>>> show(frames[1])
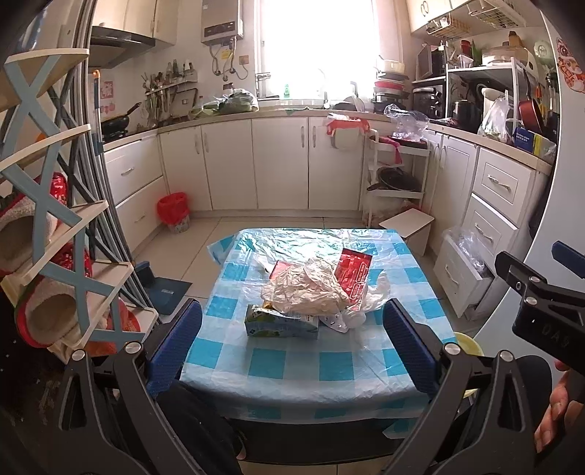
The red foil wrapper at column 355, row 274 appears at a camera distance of 42 cm.
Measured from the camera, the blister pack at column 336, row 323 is 40 cm away.
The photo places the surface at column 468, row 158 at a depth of 75 cm.
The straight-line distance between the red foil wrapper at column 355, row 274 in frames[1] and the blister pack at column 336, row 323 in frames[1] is 10 cm.
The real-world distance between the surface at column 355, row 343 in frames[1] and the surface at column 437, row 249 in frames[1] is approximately 104 cm.
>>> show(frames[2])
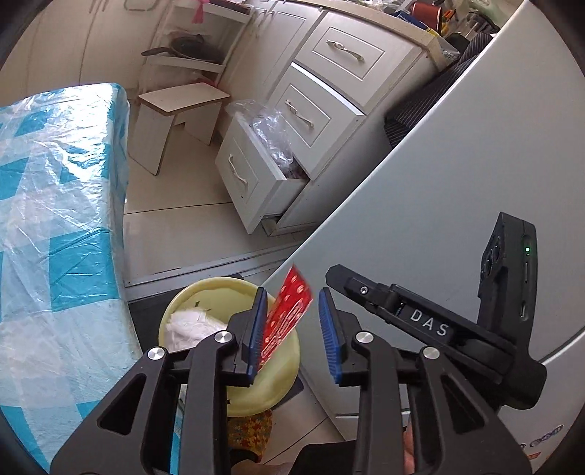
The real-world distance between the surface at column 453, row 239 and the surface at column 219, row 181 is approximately 80 cm.
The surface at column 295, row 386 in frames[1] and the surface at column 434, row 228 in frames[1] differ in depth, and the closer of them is the surface at column 295, row 386 in frames[1].
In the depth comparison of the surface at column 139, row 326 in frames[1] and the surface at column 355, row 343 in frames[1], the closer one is the surface at column 355, row 343 in frames[1].
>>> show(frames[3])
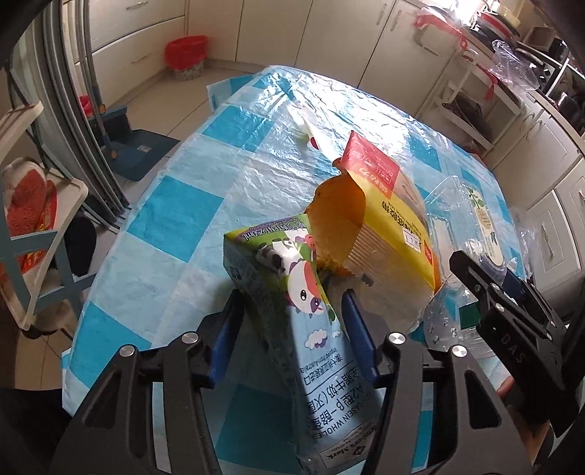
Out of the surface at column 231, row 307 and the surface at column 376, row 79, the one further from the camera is the surface at column 376, row 79.
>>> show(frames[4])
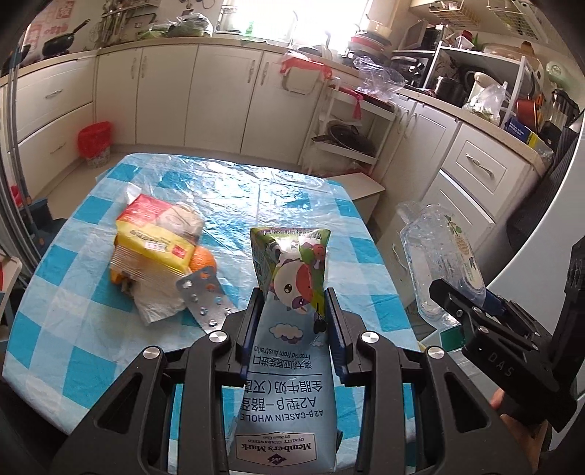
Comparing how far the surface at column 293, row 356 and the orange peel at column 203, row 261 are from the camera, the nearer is the surface at column 293, row 356.
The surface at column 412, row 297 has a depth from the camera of 68 cm.
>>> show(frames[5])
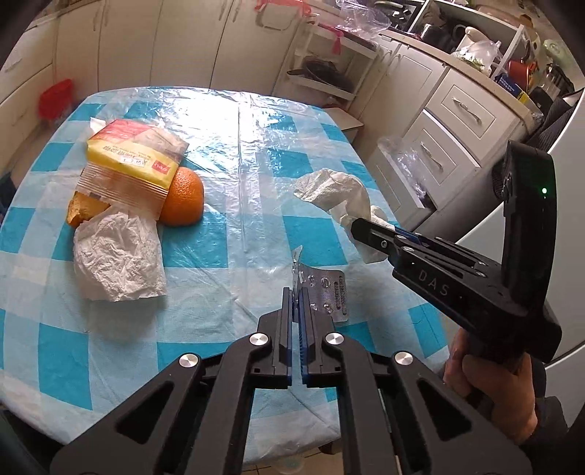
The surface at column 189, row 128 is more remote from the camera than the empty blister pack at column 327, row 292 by 8 cm.
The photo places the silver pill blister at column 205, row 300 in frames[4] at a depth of 21 cm.
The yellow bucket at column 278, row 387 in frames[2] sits 29 cm from the camera.
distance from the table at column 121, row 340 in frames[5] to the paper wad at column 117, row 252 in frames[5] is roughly 6 cm
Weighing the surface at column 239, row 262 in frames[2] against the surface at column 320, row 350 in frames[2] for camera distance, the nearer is the surface at column 320, row 350 in frames[2].
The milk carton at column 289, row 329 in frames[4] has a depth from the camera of 9 cm.
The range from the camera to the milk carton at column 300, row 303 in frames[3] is 8 cm.
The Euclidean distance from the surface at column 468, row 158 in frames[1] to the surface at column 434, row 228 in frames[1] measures 49 cm.
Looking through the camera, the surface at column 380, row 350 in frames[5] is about 17 cm away.
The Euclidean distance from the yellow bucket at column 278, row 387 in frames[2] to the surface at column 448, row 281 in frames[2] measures 29 cm.
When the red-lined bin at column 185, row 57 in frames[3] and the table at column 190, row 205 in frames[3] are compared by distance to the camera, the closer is the table.
